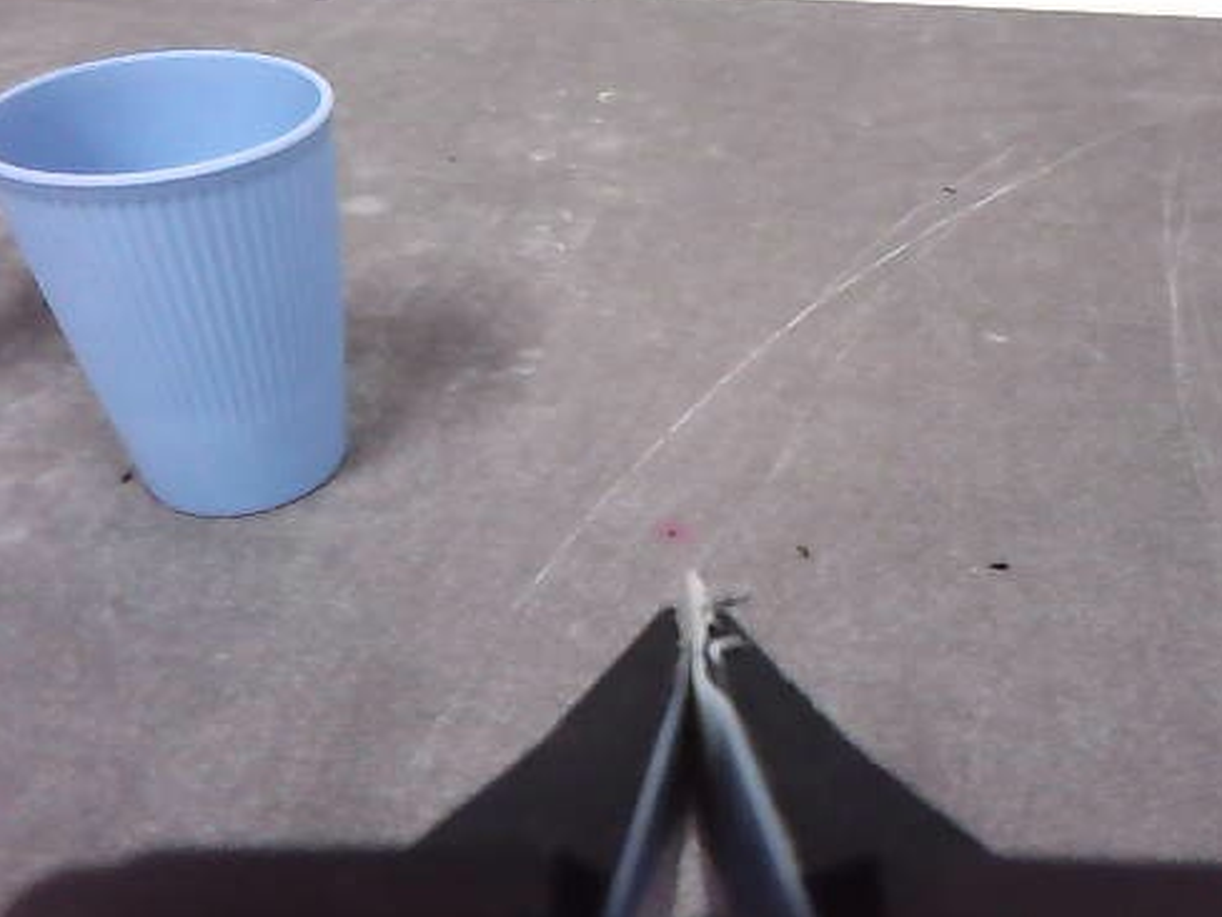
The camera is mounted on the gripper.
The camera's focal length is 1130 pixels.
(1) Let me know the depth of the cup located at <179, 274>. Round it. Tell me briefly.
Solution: Measured from the camera, the cup located at <179, 274> is 26 cm away.
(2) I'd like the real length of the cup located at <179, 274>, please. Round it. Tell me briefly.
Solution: Measured end to end, the cup located at <179, 274> is approximately 12 cm.
